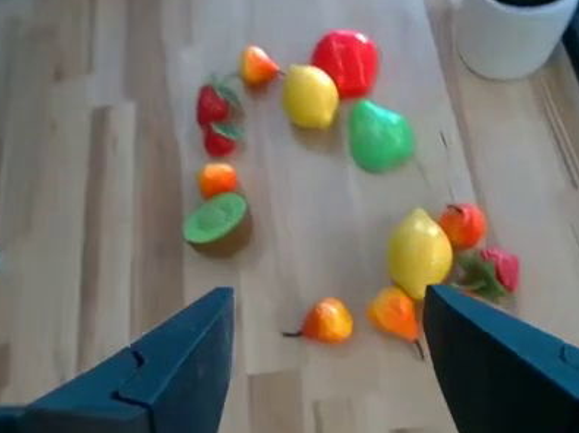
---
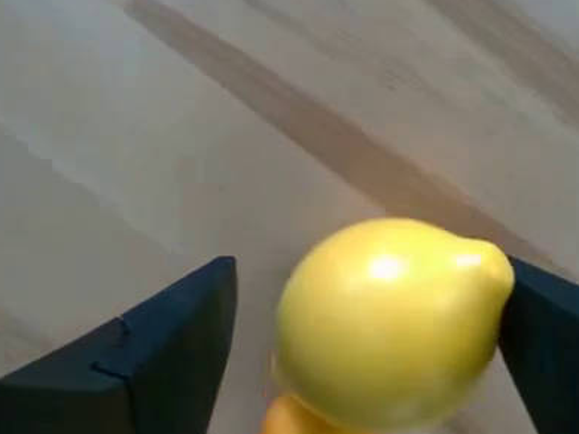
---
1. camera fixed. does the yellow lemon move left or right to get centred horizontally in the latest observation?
left
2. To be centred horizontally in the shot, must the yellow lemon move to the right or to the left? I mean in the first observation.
left
